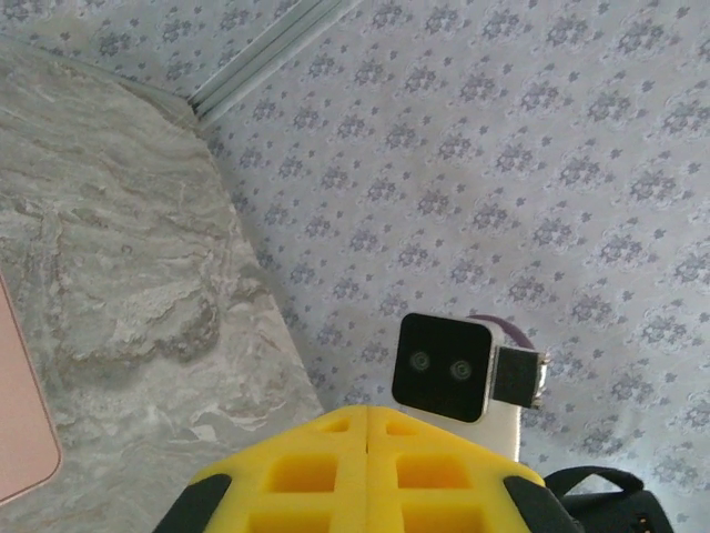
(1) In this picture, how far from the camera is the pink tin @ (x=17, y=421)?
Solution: 28.5 cm.
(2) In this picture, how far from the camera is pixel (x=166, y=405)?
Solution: 47.8 cm.
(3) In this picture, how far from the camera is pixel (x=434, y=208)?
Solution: 64.4 cm.
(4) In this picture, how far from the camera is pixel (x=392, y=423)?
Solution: 8.2 cm.
